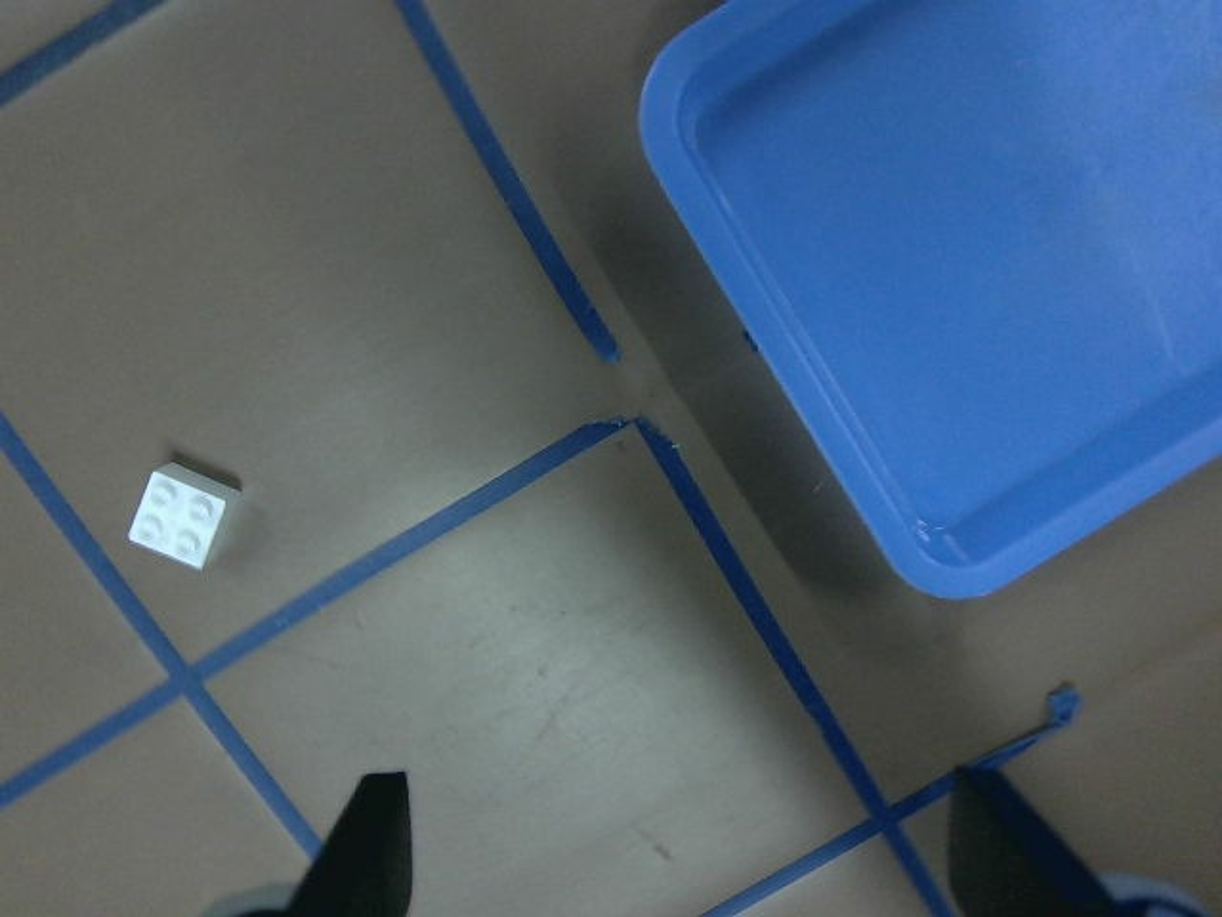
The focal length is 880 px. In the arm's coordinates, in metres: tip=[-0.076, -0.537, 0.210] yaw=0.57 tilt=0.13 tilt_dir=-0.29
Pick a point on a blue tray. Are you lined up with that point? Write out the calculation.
Blue tray: at (948, 205)
Where the gripper would land: (600, 493)
Error right in the image ~ 0.142 m
Error up in the image ~ 0.117 m
Image right, in the arm's axes = (cos(yaw), sin(yaw)) = (cos(0.57), sin(0.57)) = (0.842, 0.540)
Image up, in the arm's axes = (-sin(yaw), cos(yaw)) = (-0.540, 0.842)
Move = error right * image right + error up * image up = 0.142 * (0.842, 0.540) + 0.117 * (-0.540, 0.842) = (0.056, 0.175) m
New position = tip + move = (-0.076, -0.537) + (0.056, 0.175) = (-0.020, -0.362) m
Distance to move = sqrt(0.056**2 + 0.175**2) = 0.184 m
Lined up (within 0.02 m)? 0.184 >= 0.02, so no
